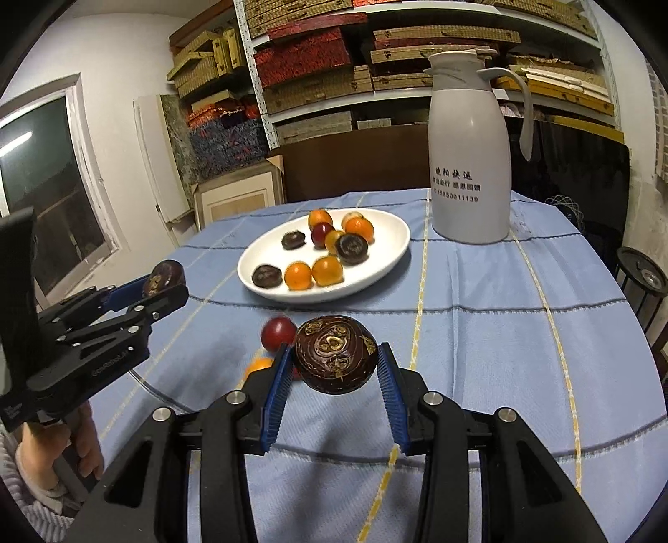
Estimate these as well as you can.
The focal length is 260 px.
Depth reading at the point at [273, 349]?
1: 12.7cm 2: 23.8cm 3: 44.6cm
2
Estimate the true distance between the point at [284, 196] and the point at [321, 342].
1: 122.9cm 2: 77.1cm 3: 196.1cm
1
Depth of the point at [284, 196] from the viewer?
1: 194.9cm 2: 310.4cm 3: 76.8cm 4: 122.4cm
4
The point at [354, 284] or the point at [321, 342], which one's closer?
1: the point at [354, 284] 2: the point at [321, 342]
2
How far off is the point at [151, 178] from whoever took this picture?
1: 160.7cm 2: 235.6cm 3: 109.6cm 4: 345.4cm
3
i need the depth for the point at [528, 238]
1: 3.8cm 2: 7.8cm 3: 32.7cm 4: 16.0cm
3
Let me know the depth of the point at [150, 200].
1: 61.4cm 2: 207.8cm 3: 112.9cm
3
